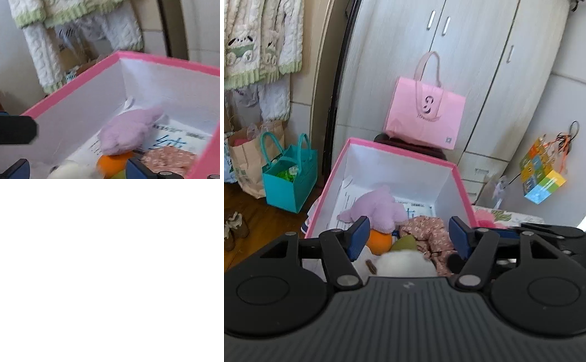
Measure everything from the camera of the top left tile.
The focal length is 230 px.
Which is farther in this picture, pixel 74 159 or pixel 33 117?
pixel 74 159

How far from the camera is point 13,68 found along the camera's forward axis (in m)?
1.42

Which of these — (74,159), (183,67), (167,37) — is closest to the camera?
(183,67)

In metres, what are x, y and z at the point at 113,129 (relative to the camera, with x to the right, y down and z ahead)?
(0.005, 0.047, 0.271)

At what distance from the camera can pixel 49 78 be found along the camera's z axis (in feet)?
3.27

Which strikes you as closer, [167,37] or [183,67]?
[183,67]

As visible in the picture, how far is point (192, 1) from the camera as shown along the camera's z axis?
0.84 meters

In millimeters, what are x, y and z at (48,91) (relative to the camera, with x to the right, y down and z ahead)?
(-278, 9, 1027)

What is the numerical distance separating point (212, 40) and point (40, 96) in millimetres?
1209

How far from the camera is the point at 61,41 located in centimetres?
144.6

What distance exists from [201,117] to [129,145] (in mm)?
127

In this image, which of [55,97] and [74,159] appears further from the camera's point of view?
[74,159]

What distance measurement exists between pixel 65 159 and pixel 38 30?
70.4 cm

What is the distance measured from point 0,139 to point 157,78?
0.858 feet

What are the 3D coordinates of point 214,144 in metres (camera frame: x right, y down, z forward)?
(0.095, 0.046, 0.188)

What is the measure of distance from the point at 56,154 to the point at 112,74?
0.15 m

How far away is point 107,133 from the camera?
268 millimetres

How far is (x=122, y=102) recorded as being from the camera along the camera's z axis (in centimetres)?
40.7

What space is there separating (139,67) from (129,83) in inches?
1.73

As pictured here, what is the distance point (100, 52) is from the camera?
5.042ft

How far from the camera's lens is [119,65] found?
378mm

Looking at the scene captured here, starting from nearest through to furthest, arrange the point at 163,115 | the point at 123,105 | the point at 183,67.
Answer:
the point at 183,67, the point at 163,115, the point at 123,105

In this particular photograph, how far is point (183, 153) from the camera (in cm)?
23.4
